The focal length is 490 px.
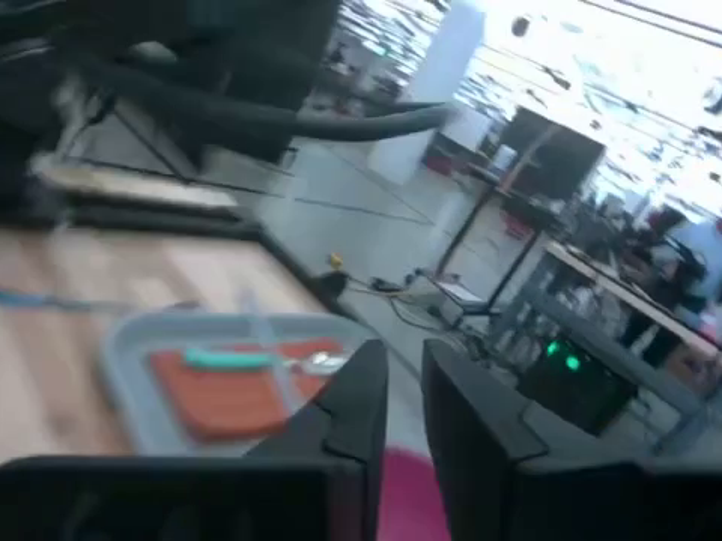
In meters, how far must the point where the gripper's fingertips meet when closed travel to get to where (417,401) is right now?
0.51

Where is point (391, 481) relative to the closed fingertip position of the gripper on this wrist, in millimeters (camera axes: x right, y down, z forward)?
(18, 169, 323)

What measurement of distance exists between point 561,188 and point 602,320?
921 millimetres

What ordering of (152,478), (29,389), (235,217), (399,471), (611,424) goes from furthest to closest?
(611,424)
(235,217)
(399,471)
(29,389)
(152,478)

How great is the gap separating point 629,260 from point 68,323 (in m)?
3.72

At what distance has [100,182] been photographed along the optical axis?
68.8 cm

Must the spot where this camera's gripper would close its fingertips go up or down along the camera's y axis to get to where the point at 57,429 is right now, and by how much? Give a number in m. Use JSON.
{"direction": "down", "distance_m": 0.094}

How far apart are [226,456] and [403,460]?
158 mm

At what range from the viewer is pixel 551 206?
3.36 m

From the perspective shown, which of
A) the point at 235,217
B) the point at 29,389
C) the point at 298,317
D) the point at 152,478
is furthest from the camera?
the point at 235,217

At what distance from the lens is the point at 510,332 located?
341.4 cm

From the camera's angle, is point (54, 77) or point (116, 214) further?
point (116, 214)

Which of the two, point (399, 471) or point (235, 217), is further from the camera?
point (235, 217)

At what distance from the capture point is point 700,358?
110.20 inches

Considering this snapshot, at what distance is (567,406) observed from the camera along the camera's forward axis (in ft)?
9.36

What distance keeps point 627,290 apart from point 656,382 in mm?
553

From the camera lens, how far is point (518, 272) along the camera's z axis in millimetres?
3609

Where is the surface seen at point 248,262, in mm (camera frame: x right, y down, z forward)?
(-168, -12, 730)

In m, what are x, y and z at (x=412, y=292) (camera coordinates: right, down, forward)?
(0.377, 0.159, 3.572)

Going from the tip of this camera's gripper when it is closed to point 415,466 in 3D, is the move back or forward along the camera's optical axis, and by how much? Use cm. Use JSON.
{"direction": "forward", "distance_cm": 33.4}

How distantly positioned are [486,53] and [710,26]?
5.712ft

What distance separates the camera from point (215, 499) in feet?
0.12

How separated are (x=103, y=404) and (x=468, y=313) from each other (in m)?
3.38

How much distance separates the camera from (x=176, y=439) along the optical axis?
38.1 cm

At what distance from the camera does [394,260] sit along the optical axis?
4.09 meters

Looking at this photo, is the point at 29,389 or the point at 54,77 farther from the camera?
the point at 54,77

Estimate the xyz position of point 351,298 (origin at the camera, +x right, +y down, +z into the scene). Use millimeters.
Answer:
(-61, 172, 3028)
